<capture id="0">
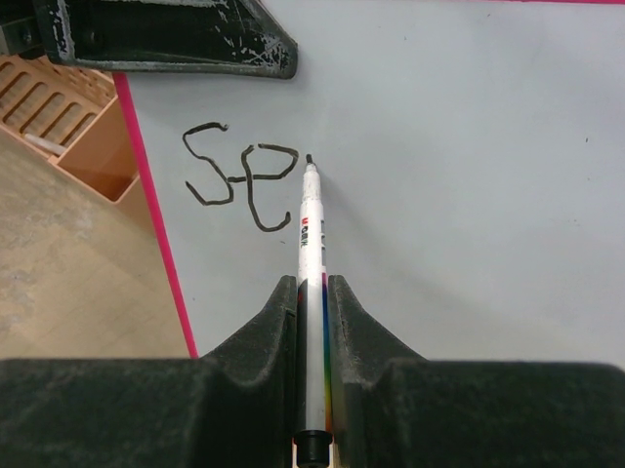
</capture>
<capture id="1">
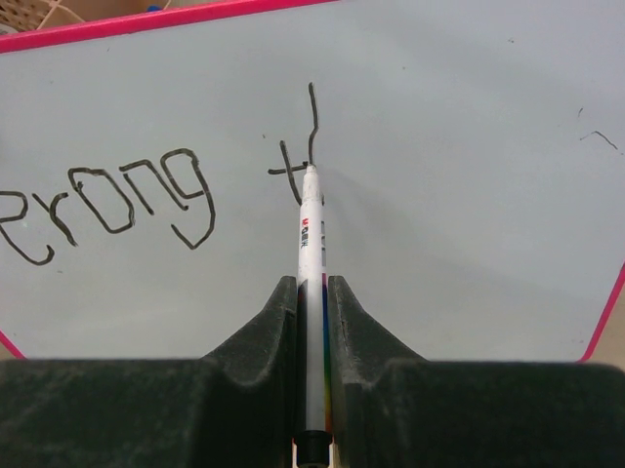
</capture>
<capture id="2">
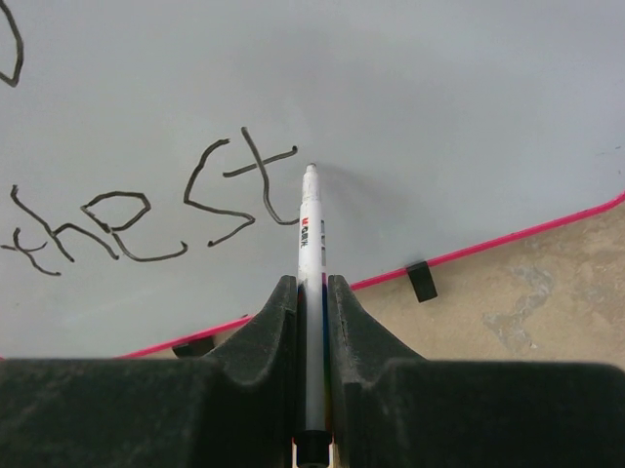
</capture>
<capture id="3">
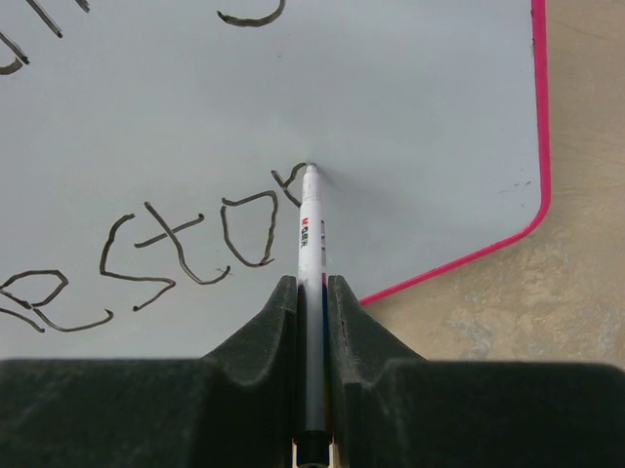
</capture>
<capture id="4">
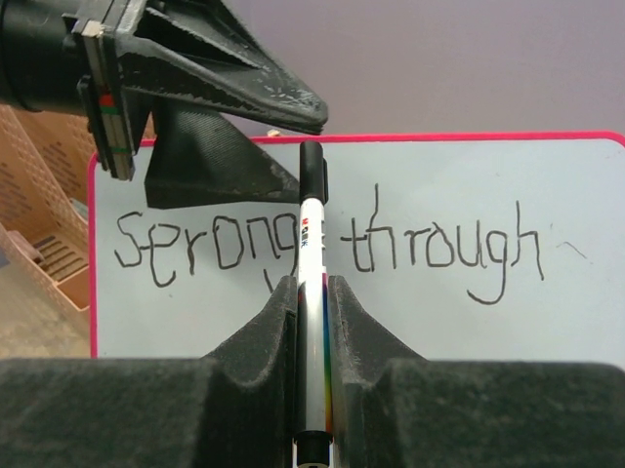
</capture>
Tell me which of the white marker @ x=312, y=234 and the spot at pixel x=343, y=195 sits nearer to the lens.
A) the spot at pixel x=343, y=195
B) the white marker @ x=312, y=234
B)
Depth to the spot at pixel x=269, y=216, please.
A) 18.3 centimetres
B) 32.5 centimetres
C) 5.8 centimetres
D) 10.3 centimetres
B)
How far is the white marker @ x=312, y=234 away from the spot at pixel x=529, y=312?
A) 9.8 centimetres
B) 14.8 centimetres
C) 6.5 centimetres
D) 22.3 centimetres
D)
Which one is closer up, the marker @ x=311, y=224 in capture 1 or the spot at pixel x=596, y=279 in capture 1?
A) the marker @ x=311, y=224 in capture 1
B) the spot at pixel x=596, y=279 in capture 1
A)
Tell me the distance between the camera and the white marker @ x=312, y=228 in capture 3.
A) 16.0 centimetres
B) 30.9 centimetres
A)
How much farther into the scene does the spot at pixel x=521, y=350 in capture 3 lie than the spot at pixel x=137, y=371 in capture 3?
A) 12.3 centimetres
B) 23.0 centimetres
B)
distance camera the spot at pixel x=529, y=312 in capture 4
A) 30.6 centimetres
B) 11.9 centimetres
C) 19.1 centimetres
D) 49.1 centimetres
A)
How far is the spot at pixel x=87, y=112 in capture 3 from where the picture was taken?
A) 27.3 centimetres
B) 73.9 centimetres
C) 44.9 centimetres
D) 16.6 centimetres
D)
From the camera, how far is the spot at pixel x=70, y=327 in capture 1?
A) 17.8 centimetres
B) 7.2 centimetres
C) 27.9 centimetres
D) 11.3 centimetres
C)
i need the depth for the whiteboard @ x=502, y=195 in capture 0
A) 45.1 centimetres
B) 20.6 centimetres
B)
